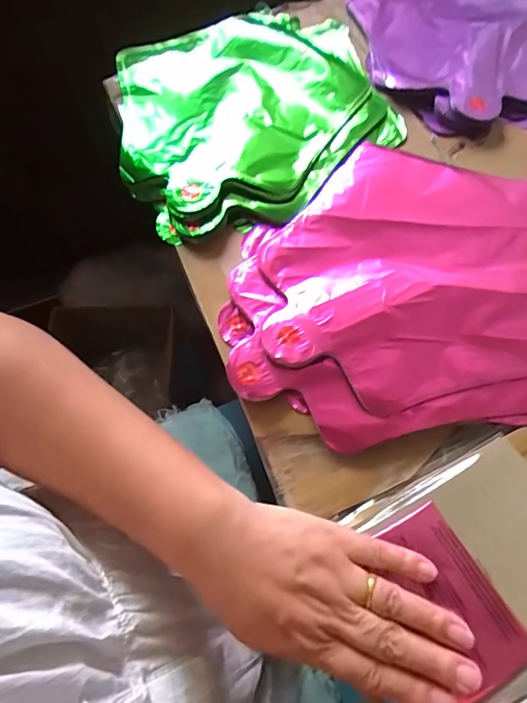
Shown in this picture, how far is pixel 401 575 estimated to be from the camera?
0.853ft

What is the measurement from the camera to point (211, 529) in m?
0.255

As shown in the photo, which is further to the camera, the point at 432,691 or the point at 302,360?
the point at 302,360

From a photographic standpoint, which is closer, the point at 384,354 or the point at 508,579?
the point at 508,579

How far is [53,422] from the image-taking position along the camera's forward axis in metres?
0.262

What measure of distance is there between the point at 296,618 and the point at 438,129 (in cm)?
41.7

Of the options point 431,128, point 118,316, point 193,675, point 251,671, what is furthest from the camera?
point 118,316

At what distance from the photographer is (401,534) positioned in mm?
280

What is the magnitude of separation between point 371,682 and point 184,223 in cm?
33.7

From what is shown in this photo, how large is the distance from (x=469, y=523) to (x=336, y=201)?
10.35 inches

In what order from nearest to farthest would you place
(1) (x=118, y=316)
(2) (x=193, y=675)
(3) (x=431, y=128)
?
(2) (x=193, y=675), (3) (x=431, y=128), (1) (x=118, y=316)

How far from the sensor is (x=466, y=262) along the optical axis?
34.0 centimetres

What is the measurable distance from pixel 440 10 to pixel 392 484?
511mm

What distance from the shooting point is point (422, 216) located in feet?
1.185

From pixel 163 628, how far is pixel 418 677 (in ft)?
0.490

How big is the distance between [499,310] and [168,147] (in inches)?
12.44

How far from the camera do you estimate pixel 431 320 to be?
322 mm

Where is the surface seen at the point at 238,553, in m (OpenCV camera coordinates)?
(-0.014, 0.114, 0.253)

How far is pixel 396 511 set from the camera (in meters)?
0.286

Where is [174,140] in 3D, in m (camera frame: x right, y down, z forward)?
(-0.082, -0.195, 0.418)

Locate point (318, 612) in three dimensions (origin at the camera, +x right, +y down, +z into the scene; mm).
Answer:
(30, 144, 247)

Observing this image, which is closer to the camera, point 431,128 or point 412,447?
point 412,447

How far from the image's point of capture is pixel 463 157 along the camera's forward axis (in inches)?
15.78
